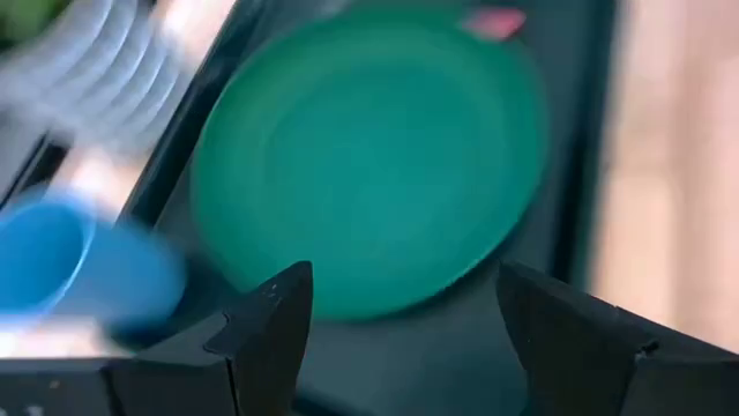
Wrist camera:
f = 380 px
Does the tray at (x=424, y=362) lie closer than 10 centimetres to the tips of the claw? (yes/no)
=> No.
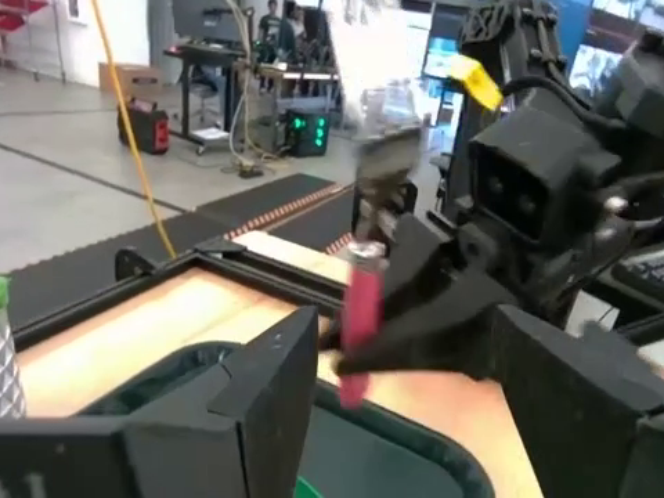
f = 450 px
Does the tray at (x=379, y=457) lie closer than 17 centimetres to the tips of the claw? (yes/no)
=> No.
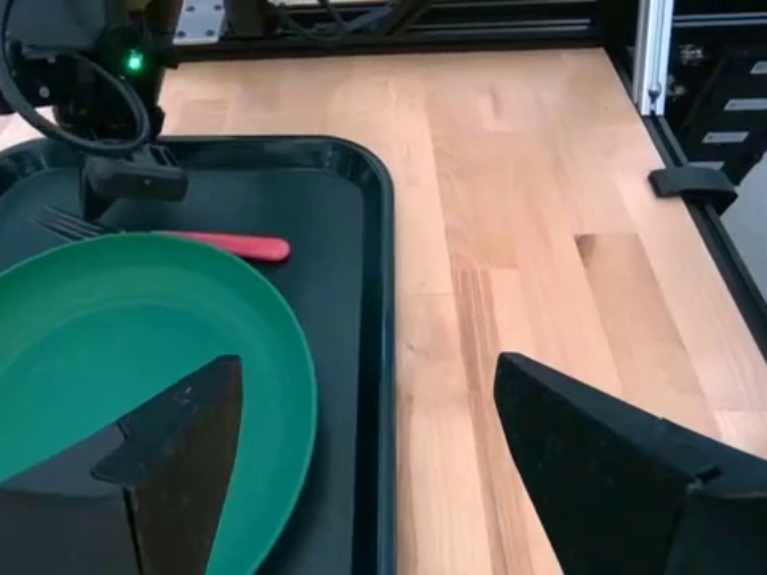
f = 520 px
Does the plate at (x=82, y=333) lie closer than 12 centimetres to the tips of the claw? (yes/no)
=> No.
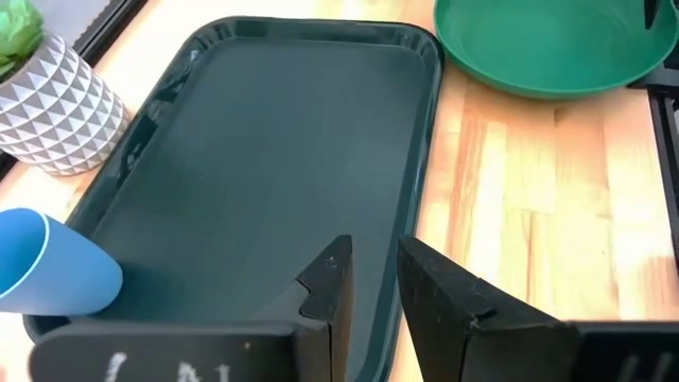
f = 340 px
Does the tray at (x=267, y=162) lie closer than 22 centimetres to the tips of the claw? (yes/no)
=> No.
